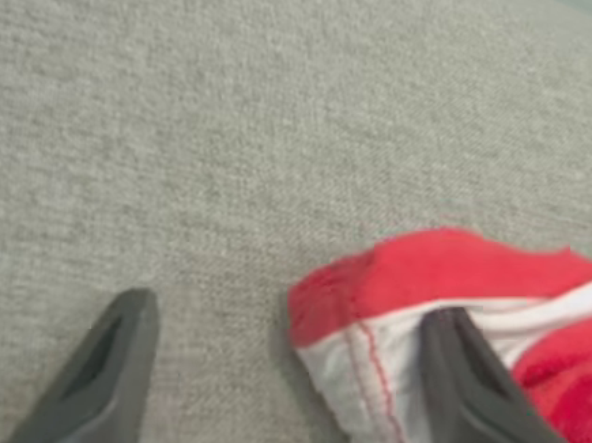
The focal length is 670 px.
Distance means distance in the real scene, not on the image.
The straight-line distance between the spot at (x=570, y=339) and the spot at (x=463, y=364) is 40 millimeters.
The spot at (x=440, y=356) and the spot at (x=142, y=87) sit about 69 millimeters from each other.
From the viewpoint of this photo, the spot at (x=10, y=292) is 91 millimeters away.
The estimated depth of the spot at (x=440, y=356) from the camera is 91 millimeters.
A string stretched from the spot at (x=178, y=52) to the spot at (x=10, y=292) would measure 58 millimeters.
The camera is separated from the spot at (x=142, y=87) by 119 millimeters.
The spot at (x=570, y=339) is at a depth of 118 millimeters.
